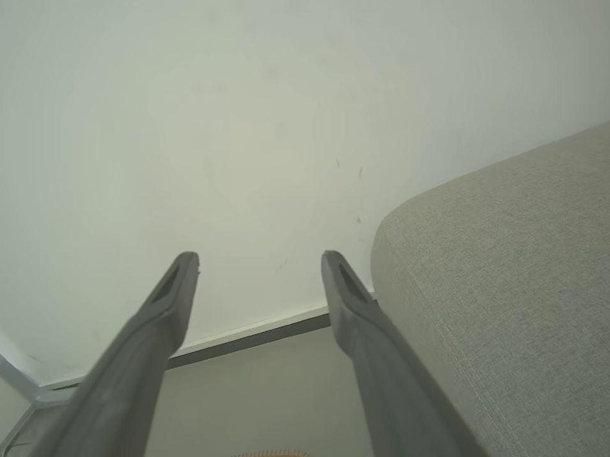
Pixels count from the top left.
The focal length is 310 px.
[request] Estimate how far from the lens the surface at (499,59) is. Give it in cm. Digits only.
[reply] 53.8
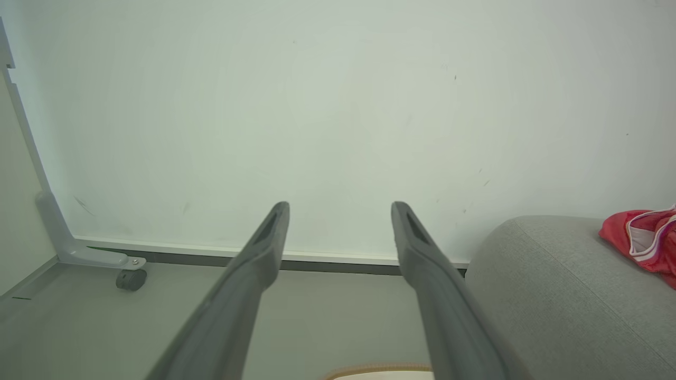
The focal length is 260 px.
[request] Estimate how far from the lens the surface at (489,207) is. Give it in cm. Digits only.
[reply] 73.5
